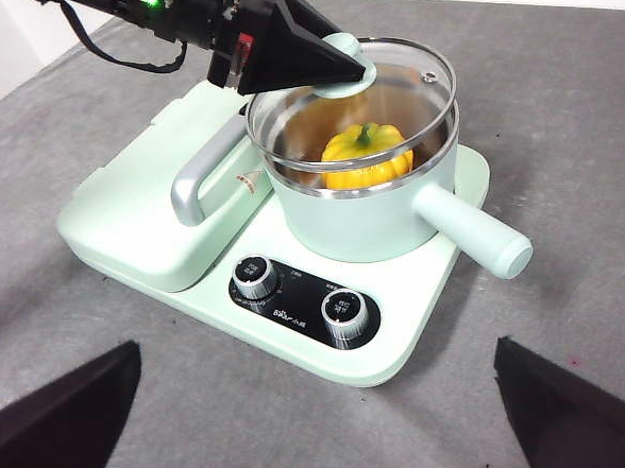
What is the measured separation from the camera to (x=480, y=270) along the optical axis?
17.03 inches

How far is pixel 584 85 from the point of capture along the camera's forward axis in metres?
0.563

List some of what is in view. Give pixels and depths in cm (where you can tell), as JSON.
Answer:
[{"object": "small glossy yellow-orange ribbed pumpkin", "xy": [391, 171], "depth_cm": 33.9}, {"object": "lid", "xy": [410, 76]}, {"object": "small steamer", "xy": [366, 214], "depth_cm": 34.8}]

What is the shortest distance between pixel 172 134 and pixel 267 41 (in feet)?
0.747

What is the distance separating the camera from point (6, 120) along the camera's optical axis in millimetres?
779

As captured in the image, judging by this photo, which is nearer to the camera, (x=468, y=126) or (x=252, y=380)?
(x=252, y=380)

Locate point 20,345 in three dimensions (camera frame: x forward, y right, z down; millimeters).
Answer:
(480, -290, 111)

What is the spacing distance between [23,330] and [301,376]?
0.981ft

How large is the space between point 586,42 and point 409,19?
250mm

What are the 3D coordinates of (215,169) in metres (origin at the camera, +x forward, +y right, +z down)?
(0.423, -0.085, -0.057)

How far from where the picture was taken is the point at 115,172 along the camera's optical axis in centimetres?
48.8

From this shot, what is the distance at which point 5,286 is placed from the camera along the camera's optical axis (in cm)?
53.9

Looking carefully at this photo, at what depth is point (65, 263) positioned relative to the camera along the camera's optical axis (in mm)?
543

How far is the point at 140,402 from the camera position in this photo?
0.415m

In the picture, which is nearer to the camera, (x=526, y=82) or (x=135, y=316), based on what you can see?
(x=135, y=316)

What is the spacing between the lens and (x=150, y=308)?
479mm

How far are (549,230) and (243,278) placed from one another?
0.930 feet
